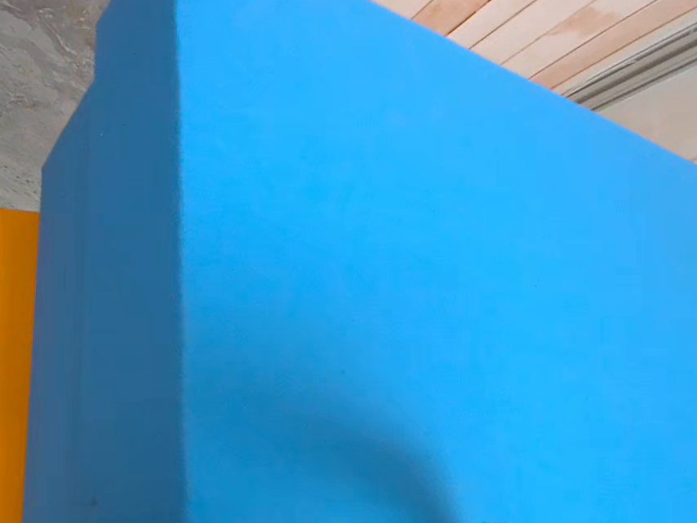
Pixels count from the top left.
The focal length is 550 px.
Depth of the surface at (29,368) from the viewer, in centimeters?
It's about 16.2 centimeters away.
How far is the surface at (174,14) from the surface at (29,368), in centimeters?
Roughly 12.3 centimeters.
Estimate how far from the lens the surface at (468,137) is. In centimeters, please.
14.9 centimeters, roughly.
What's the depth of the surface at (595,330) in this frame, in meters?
Its depth is about 0.165 meters.
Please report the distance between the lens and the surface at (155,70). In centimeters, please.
10.0 centimeters, roughly.
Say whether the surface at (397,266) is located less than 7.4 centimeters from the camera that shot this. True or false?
False
